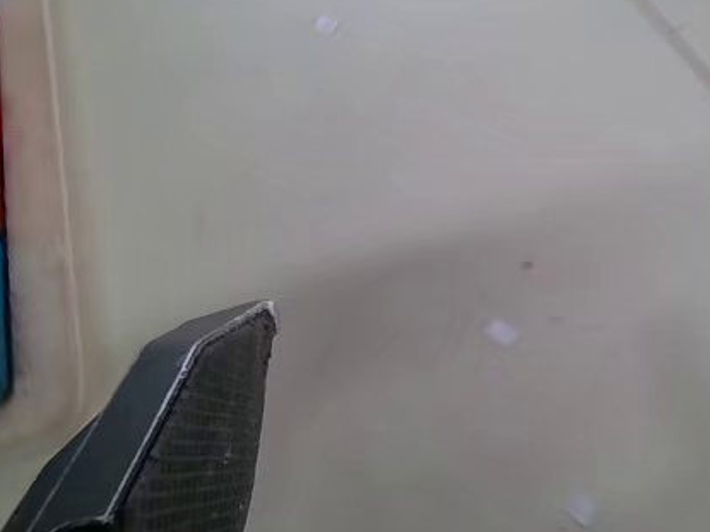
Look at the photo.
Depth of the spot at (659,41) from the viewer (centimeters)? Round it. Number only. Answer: 18
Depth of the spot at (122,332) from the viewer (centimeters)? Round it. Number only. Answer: 11
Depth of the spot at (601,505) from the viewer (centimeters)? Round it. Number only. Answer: 10
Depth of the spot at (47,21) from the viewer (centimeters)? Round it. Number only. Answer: 15
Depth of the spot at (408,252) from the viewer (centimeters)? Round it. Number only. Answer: 13
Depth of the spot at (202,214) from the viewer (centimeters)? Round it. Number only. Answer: 13
